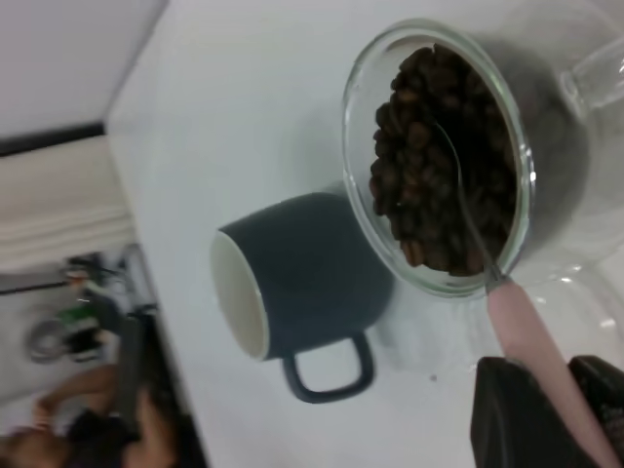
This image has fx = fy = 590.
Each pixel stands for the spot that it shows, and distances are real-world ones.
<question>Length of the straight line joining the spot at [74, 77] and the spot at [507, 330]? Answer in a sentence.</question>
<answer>The distance is about 73.0cm.</answer>
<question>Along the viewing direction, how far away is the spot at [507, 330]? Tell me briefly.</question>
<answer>Maybe 13.6cm.</answer>
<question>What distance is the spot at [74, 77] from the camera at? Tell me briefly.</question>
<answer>Close to 74.5cm.</answer>
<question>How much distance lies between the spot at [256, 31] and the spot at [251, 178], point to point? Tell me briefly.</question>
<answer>Around 12.5cm.</answer>
